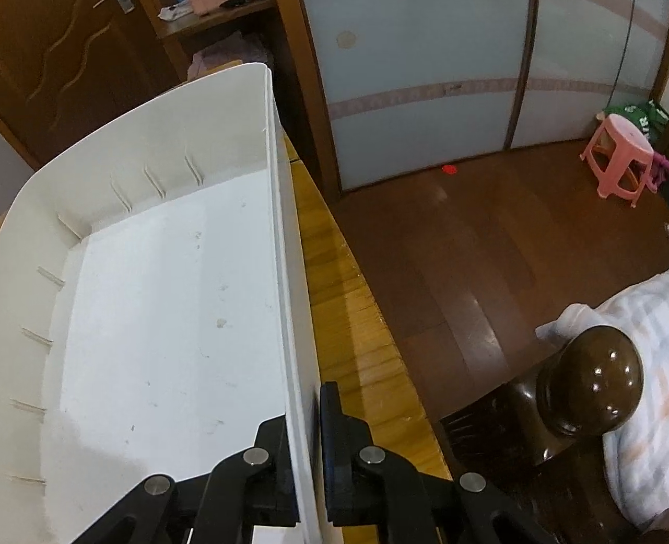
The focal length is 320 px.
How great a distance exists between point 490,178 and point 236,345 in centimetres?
121.7

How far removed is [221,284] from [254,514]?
0.15m

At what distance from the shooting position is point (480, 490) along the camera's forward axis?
0.06 metres

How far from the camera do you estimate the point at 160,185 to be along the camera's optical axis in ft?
0.77

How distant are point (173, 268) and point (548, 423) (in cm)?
40.3

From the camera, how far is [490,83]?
34.62 inches

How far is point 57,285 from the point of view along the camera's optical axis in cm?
21.6

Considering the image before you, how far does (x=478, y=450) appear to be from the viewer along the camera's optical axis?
1.493 feet

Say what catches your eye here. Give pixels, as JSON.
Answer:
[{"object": "pink stool", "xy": [620, 159]}, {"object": "dark wooden bedpost", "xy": [591, 379]}]

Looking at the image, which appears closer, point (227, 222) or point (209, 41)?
point (227, 222)

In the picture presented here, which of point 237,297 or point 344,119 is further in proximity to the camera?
point 344,119

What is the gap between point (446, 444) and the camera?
0.65 meters

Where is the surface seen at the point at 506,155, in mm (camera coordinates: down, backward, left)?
(-509, -1171, -732)

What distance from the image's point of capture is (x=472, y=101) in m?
0.94

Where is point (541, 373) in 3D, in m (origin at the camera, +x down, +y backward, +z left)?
(0.111, -0.310, -0.248)

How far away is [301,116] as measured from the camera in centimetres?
85.9

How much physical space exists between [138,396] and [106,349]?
5.0 cm

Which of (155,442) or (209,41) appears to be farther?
(209,41)
